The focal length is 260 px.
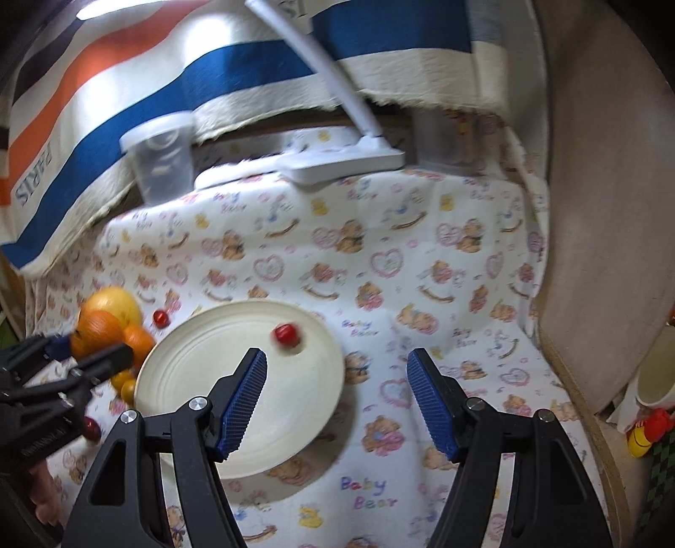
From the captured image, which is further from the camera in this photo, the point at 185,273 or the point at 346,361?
the point at 185,273

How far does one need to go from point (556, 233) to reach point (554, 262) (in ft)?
0.11

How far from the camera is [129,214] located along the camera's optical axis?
0.26 metres

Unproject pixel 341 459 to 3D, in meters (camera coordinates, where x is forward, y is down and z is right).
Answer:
(0.154, 0.125, 0.003)

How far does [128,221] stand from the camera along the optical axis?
0.819 ft

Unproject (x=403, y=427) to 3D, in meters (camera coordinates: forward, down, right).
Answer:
(0.171, 0.109, 0.050)

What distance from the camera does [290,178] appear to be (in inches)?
9.01

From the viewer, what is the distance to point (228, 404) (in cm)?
7.4

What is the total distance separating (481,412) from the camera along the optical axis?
66 mm

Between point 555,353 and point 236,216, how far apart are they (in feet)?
1.29

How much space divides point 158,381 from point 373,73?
35.3 centimetres

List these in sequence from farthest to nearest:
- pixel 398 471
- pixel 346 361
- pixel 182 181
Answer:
pixel 182 181
pixel 346 361
pixel 398 471

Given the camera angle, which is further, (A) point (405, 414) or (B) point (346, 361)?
(B) point (346, 361)

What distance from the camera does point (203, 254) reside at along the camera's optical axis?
279 mm

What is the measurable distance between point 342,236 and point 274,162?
0.416 feet

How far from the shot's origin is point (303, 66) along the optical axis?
0.25m

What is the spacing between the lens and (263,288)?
0.989 ft

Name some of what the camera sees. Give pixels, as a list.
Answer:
- beige panel (599, 190)
